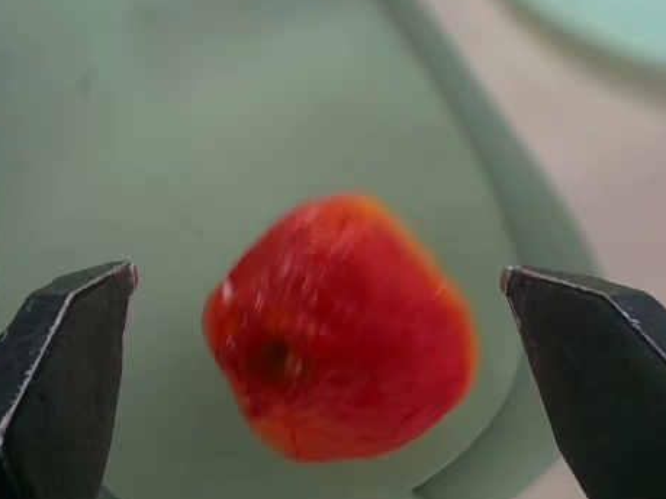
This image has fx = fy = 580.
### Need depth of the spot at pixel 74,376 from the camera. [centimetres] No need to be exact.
Close to 7 cm.

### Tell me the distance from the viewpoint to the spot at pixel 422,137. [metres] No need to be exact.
0.21 m or so.

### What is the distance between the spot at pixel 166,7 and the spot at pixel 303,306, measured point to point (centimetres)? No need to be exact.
The distance is about 17 cm.

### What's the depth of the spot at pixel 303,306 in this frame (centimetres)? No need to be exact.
That's 12 cm.

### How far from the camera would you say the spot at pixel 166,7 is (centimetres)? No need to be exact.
I'd say 23 cm.

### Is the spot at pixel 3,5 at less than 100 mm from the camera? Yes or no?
No.

